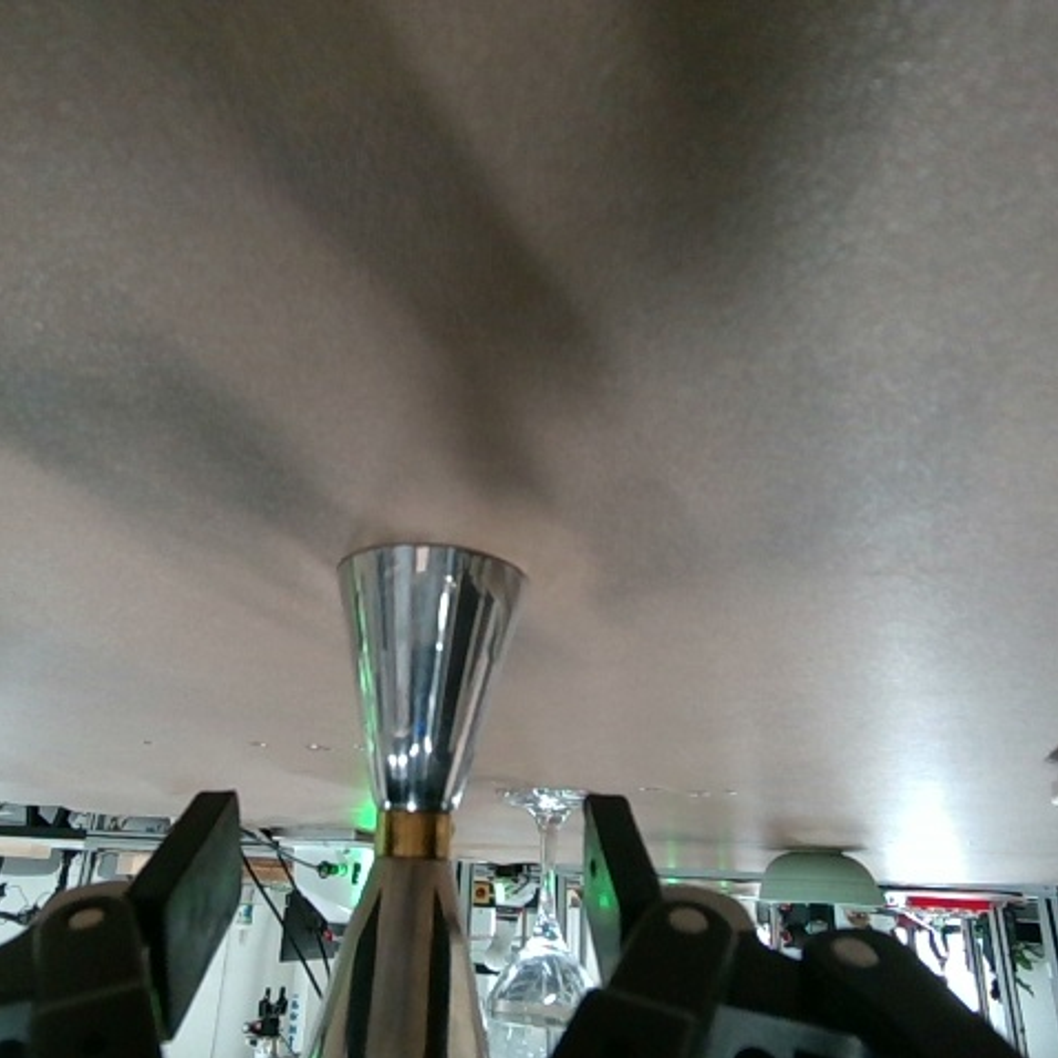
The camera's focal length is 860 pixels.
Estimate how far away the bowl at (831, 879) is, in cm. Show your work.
True size ≈ 11.7 cm
Edge pixels: (765, 872), (875, 882)
Size in the image = √((875 − 765)² + (882 − 872)²) = 110 px
Distance = focal length × true size ÷ size in the image = 860 × 11.7 ÷ 110 = 91.5 cm
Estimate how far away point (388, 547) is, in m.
0.17
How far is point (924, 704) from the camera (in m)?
0.27
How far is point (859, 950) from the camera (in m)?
0.10
